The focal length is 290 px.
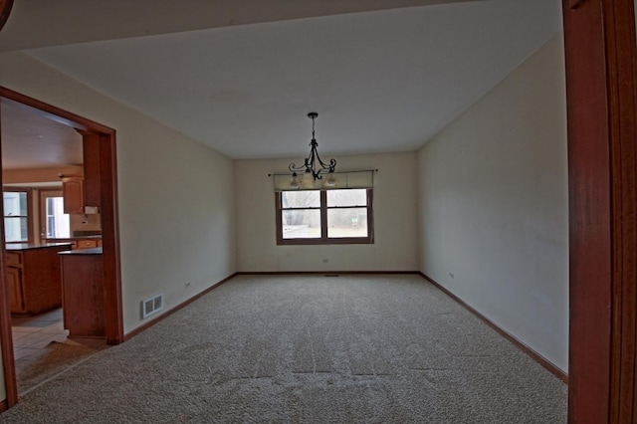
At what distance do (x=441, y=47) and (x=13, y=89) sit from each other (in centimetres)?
303

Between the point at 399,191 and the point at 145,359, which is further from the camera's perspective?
the point at 399,191

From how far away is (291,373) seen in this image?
90.4 inches

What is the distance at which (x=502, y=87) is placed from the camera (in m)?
2.71

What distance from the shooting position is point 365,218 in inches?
233

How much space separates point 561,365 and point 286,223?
4752 mm

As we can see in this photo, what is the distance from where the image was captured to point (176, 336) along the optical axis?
10.0 feet

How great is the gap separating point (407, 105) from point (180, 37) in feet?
7.54

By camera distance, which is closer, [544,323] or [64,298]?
[544,323]

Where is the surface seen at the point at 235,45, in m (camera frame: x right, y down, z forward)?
(-0.57, -1.15, 2.01)

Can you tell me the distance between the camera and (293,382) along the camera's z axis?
2180 mm

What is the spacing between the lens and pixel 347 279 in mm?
5410

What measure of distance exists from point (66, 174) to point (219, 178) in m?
3.31

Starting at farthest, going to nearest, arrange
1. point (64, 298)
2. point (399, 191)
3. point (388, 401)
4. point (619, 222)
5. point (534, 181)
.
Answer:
point (399, 191) → point (64, 298) → point (534, 181) → point (388, 401) → point (619, 222)

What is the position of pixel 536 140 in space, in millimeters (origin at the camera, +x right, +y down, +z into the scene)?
(1727, -563, 2295)

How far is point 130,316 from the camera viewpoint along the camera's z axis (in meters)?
3.08

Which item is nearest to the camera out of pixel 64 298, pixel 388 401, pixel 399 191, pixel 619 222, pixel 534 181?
pixel 619 222

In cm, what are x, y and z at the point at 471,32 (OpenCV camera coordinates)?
(101, -119, 193)

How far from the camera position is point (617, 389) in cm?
53

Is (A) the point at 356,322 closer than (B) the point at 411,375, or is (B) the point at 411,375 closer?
(B) the point at 411,375

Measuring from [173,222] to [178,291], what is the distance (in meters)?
0.95

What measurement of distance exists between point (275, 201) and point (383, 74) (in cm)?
394

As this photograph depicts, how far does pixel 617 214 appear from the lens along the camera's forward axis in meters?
0.53
